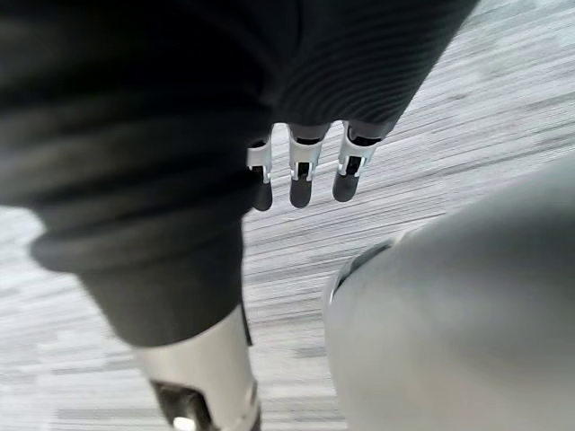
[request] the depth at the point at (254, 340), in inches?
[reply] 21.4 in
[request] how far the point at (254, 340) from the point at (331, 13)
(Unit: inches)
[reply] 22.1 in
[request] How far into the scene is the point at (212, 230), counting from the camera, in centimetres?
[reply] 5.4 cm
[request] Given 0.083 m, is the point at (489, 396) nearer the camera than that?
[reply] no
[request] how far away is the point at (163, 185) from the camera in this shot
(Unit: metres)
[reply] 0.046 m
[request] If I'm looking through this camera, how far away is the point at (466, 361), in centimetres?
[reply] 11.3 cm
